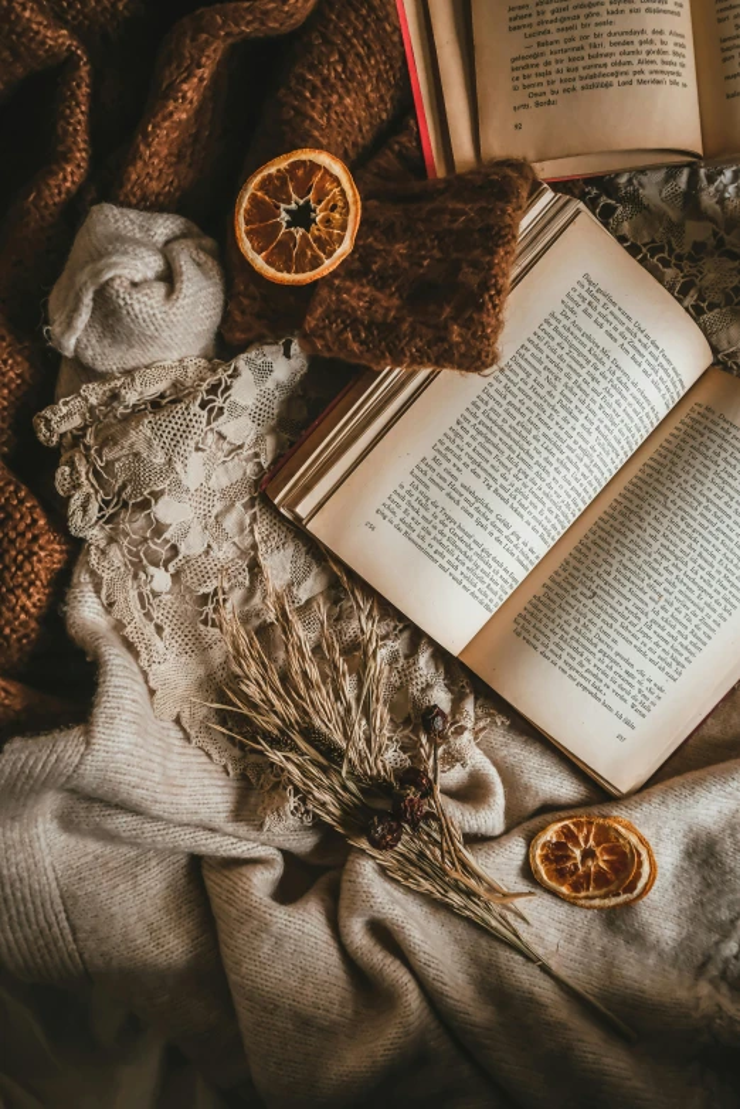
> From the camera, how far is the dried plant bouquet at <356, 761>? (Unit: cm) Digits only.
49.2
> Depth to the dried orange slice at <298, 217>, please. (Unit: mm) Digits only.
482
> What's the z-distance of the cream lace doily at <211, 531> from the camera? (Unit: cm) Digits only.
50.5
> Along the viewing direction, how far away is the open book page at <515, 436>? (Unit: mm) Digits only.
512
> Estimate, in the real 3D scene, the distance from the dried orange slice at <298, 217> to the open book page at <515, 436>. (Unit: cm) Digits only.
13.7
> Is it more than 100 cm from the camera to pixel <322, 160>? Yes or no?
no
